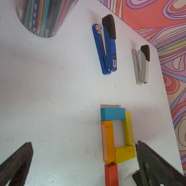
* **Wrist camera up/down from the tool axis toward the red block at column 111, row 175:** down
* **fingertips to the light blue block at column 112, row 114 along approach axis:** 6.3 inches
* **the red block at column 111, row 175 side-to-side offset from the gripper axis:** 2.6 inches to the right
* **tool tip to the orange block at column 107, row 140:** 7.3 inches
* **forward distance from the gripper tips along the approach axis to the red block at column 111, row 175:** 3.0 inches
